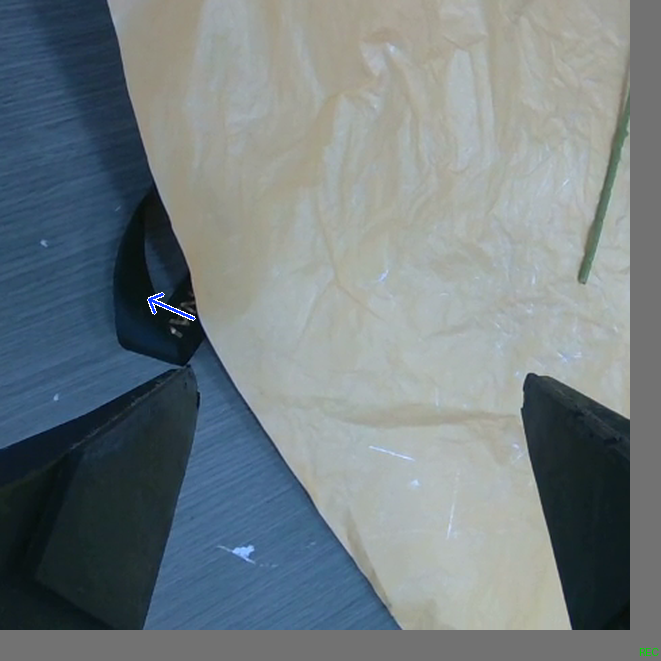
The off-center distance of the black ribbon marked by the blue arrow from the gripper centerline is 10.0 cm to the left.
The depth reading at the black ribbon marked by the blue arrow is 27.7 cm.
